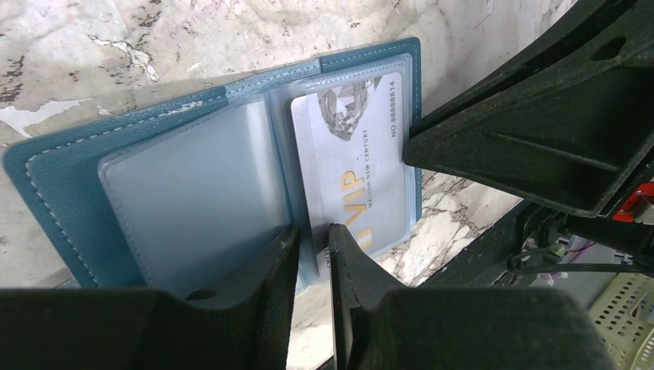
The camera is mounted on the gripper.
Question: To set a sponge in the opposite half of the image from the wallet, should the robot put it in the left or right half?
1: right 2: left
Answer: 1

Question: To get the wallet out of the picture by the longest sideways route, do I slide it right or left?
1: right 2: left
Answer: 1

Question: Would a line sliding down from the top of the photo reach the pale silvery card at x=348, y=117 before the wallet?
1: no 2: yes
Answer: 2

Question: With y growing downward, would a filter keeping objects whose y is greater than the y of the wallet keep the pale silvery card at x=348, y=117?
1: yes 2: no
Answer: 2

